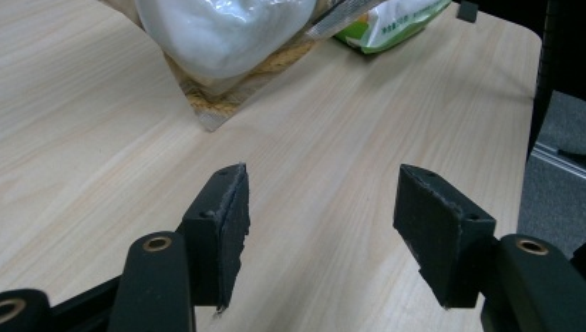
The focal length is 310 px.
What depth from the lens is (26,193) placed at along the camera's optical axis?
0.168 metres

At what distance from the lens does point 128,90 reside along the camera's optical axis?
0.222 m

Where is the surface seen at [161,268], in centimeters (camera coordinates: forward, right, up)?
(6.1, -2.6, -2.0)

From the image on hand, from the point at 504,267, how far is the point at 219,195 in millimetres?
68

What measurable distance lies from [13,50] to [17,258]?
17.7 centimetres

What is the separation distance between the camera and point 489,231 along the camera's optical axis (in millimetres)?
70

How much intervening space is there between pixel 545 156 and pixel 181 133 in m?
1.329

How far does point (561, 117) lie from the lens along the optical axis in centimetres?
124.0

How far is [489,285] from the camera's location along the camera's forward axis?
0.234ft

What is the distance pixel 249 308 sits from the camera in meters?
0.145

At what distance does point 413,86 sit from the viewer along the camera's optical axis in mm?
259

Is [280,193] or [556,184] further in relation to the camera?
[556,184]

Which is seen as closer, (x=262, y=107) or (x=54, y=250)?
(x=54, y=250)

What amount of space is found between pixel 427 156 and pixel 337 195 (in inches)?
2.99

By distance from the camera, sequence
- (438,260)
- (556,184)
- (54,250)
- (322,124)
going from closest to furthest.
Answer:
(438,260), (54,250), (322,124), (556,184)

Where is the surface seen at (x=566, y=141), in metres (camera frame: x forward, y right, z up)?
(1.155, 1.041, 0.092)

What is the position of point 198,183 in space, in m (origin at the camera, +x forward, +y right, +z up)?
(0.183, -0.056, -0.010)

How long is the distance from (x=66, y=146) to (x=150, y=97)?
6.1 centimetres

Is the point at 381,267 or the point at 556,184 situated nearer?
the point at 381,267

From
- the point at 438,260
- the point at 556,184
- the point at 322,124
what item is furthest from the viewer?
the point at 556,184

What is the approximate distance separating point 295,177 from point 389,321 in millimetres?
93

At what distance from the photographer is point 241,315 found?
14.2cm

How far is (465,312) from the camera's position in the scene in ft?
0.501
